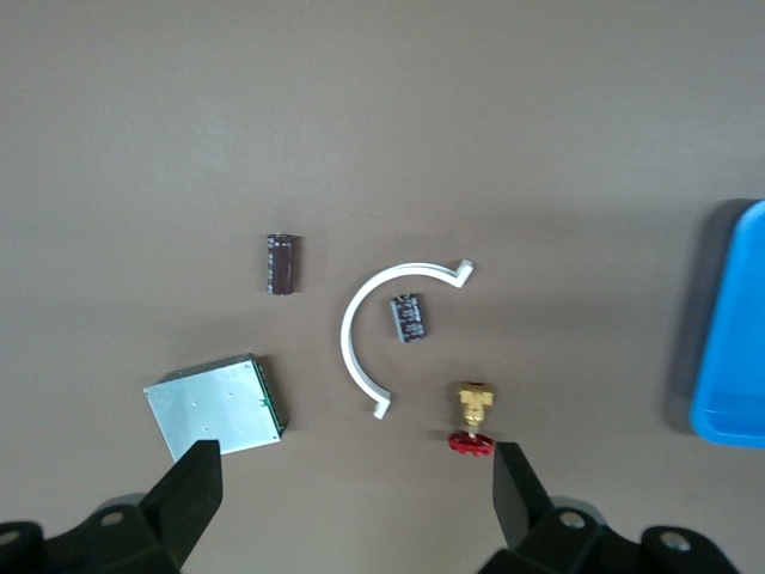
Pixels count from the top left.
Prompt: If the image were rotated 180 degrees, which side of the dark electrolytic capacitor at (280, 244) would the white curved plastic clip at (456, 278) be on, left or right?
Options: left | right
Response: left

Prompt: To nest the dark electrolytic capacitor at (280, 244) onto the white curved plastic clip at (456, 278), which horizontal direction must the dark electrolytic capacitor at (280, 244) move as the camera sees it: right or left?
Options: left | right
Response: right

